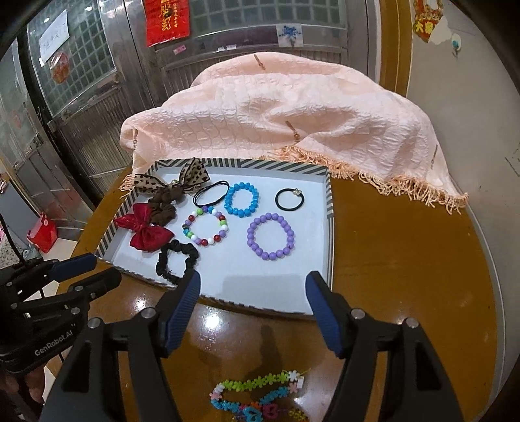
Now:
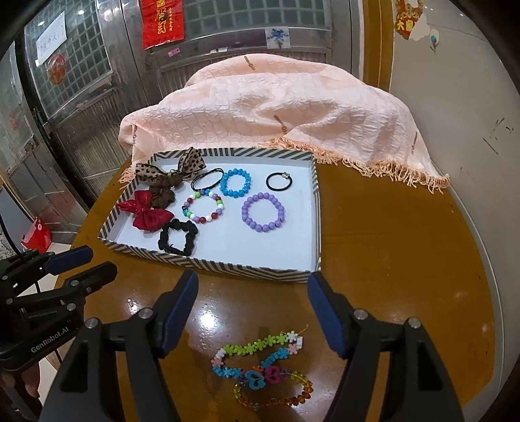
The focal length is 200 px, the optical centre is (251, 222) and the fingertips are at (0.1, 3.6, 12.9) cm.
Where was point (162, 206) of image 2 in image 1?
[161, 223]
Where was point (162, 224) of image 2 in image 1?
[161, 245]
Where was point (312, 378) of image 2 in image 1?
[309, 415]
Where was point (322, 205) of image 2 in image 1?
[336, 229]
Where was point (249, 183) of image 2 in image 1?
[256, 201]
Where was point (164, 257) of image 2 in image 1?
[162, 285]
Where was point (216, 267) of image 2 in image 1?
[217, 303]
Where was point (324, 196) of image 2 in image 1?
[338, 218]
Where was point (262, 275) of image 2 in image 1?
[266, 313]
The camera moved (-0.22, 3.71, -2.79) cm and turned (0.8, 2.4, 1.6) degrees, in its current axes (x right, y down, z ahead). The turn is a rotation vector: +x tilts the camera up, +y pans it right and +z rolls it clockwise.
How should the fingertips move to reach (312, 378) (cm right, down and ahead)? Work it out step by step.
Same point in image 1: (309, 415)
Lens distortion: too large to triangulate
Depth ≈ 15.1 cm
Right of the camera ≈ 6.3 cm
Down from the camera ≈ 16.2 cm
From the fingertips = (right, down, depth) - fingertips = (6.3, 16.2, 15.1) - (0.1, 3.6, 12.9) = (6.2, 12.6, 2.2) cm
Between the fingers? no
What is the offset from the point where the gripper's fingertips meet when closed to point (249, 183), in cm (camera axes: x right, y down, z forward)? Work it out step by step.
Same point in image 1: (256, 201)
Lens distortion: small
With the camera's turn undone = (256, 201) rotated by (-0.8, -2.4, -1.6) degrees = (247, 204)
Parallax in y = 204 - 183 = 21 px
Pixels from centre = 204 - 222 = -18 px
Depth = (focal length · move down - pixels from centre · move ahead) / parallax = (200 · 3.71 - (-18) · (-2.79)) / 21 = (742 - 50.22) / 21 = 691.78 / 21 = 32.9 cm
Right of the camera = (x - centre x) · depth / focal length = (249 - 251) · 32.9 / 200 = -0.3 cm
Down from the camera = (y - centre y) · depth / focal length = (183 - 222) · 32.9 / 200 = -6.4 cm
From the fingertips = (right, down, depth) - fingertips = (-0.3, -6.4, 32.9) - (0.1, 3.6, 12.9) = (-0.4, -10.0, 20.0) cm
Between the fingers? no
